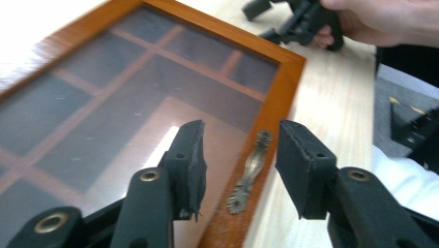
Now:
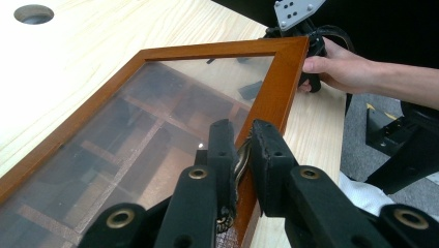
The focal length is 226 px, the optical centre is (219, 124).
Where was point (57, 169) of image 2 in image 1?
[17, 98]
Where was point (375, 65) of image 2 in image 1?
[416, 1]
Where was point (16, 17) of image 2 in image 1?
out of view
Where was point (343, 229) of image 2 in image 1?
on the gripper
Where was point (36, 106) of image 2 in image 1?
[14, 51]
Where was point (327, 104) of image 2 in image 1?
[352, 64]
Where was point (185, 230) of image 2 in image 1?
on the gripper
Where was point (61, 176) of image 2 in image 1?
[20, 103]
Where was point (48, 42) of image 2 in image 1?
out of view
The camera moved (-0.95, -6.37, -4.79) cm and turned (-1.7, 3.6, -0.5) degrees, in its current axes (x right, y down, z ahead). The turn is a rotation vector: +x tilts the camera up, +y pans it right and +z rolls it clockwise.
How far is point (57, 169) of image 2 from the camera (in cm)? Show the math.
Same point in image 1: (17, 98)
Lens distortion: small
Without the rotation = (17, 98) rotated by (1.7, -3.6, 0.5) degrees = (-11, 87)
Shift in y = 87 - 169 = -82 px
Pixels from centre = 87 - 124 = -37 px
Depth = (focal length × move down - pixels from centre × move ahead) / shift = (226 × (-6.37) - (-37) × (-4.79)) / (-82) = (-1439.62 - 177.23) / (-82) = -1616.85 / (-82) = 19.7 cm
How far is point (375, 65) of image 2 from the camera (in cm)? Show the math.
Same point in image 1: (416, 1)
Lens distortion: small
Without the rotation = (416, 1) rotated by (1.7, -3.6, 0.5) degrees = (396, 0)
Shift in y = 0 - 65 = -65 px
Pixels from centre = 0 - 124 = -124 px
Depth = (focal length × move down - pixels from centre × move ahead) / shift = (226 × (-6.37) - (-124) × (-4.79)) / (-65) = (-1439.62 - 593.96) / (-65) = -2033.58 / (-65) = 31.3 cm
